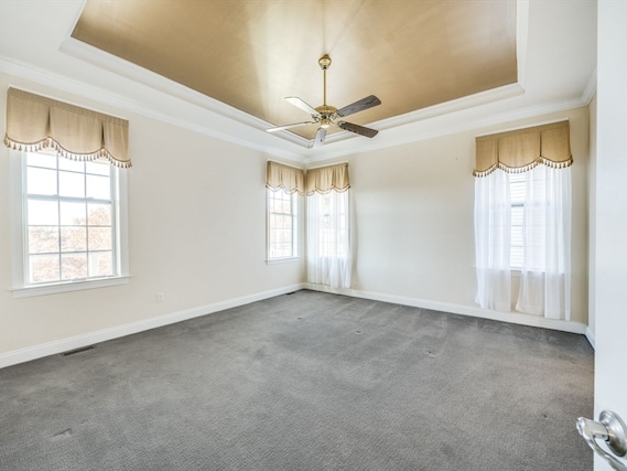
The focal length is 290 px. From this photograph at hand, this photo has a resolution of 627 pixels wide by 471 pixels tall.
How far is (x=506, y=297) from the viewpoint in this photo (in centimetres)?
388

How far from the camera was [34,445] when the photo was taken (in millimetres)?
1688

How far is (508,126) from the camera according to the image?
391cm

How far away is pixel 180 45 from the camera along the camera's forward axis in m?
2.60

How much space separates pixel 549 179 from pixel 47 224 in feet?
18.6

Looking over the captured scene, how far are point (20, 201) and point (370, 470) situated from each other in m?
3.66

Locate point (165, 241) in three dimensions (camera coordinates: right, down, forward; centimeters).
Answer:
(-198, 7, 381)

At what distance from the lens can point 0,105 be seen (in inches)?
102

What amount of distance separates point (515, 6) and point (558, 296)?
3153 millimetres

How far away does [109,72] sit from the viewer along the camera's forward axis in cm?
283

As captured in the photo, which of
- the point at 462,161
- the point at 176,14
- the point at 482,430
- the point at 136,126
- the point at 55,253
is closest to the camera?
the point at 482,430

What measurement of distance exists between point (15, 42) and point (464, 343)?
5.09 m

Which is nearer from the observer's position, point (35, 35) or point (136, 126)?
point (35, 35)

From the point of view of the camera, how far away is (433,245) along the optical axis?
178 inches

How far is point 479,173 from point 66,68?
194 inches

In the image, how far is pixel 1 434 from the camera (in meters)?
1.77

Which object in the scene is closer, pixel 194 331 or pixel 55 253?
pixel 55 253

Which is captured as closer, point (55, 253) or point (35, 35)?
point (35, 35)

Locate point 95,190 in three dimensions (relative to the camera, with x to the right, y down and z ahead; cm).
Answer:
(-249, -52, 323)

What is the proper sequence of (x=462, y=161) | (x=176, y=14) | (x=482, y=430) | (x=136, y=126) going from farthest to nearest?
(x=462, y=161) > (x=136, y=126) > (x=176, y=14) > (x=482, y=430)

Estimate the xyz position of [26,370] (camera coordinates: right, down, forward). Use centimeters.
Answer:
(-260, 122, 256)

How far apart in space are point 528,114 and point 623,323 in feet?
14.0

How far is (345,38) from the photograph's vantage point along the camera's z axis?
257 centimetres
